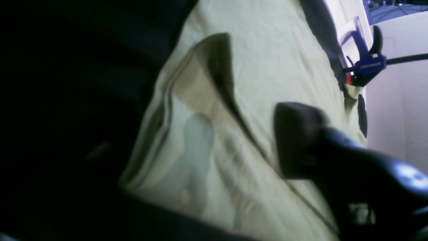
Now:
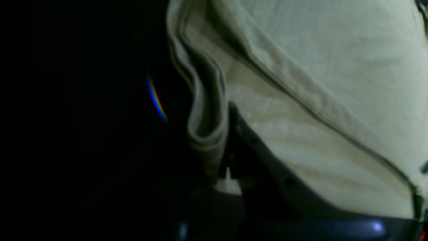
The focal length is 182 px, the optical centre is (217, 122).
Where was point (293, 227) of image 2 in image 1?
on the gripper
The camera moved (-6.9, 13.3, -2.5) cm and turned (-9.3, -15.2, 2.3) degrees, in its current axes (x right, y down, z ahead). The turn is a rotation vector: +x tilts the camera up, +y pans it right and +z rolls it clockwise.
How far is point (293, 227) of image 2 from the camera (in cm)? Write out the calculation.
Same point in image 1: it moves with the camera, so can't triangulate
Depth by eye ≈ 4.4 cm
